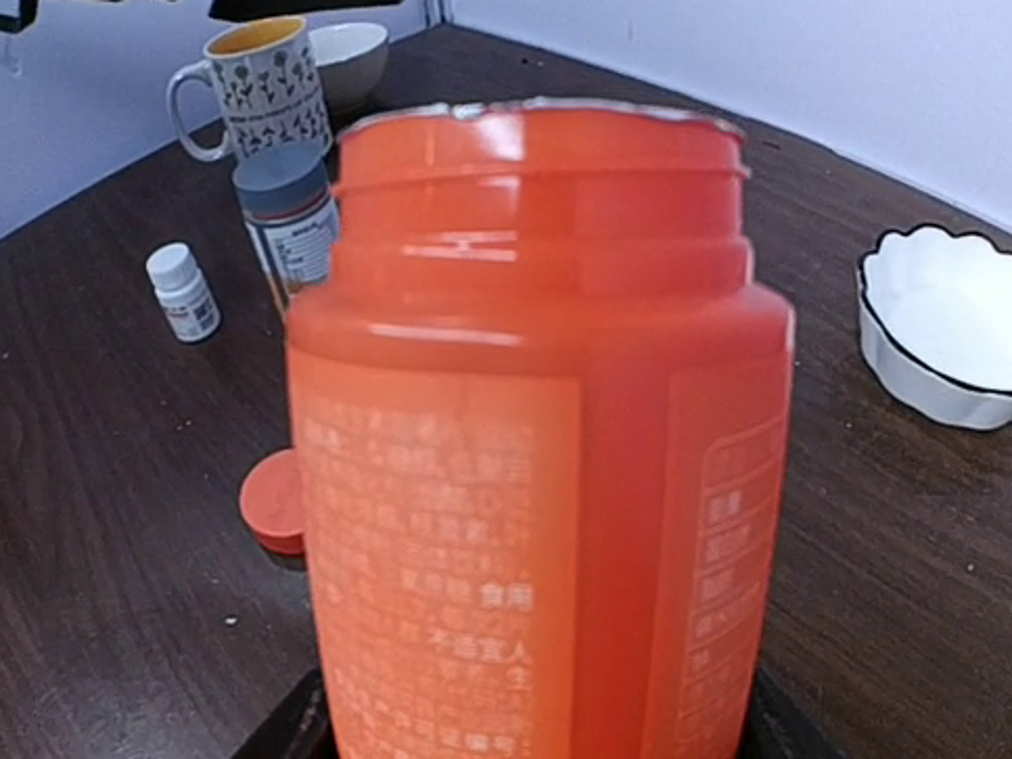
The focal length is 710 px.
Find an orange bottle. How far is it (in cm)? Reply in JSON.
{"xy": [544, 354], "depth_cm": 5.2}
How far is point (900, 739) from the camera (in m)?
0.222
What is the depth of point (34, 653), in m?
0.266
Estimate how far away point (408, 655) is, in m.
0.057
